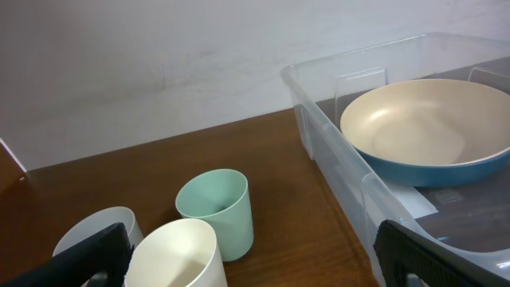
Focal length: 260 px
<question>Poking the outer bowl at (425, 127) so it moves toward the image's vertical centre line: right or left side?</question>
<answer>Right.</answer>
<question>If this photo were flipped vertically, would the green cup at (213, 196) appear on the left or right side of the gripper?</question>
<answer>Left.</answer>
